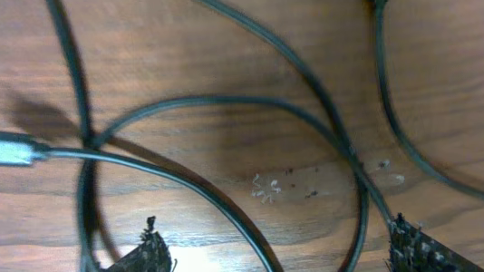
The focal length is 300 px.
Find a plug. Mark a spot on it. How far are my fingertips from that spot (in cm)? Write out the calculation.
Where the fingertips would meet: at (271, 257), depth ≈ 9.5 cm
Plug: at (12, 149), depth ≈ 13.5 cm
Forward = object depth - fingertip depth = 13.5 - 9.5 = 4.0 cm
Right of the fingertips ≈ -12.0 cm
Down from the fingertips ≈ -3.5 cm
Distance = √(forward² + right² + down²) = √(4.0² + (-12.0)² + (-3.5)²) = 13.1 cm
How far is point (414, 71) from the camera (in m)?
0.163
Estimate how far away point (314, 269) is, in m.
0.153
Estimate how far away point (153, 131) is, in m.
0.147
